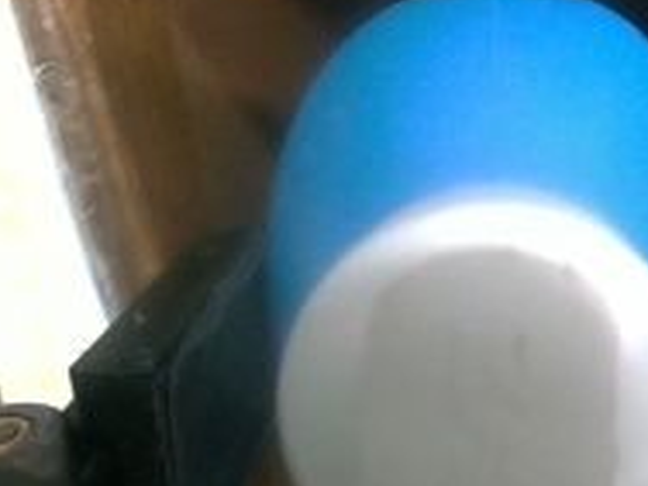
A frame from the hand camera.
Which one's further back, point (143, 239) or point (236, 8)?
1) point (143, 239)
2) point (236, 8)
2
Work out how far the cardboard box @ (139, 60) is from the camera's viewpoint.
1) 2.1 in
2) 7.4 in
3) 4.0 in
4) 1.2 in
3
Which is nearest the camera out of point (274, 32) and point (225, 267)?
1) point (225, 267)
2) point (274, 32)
1
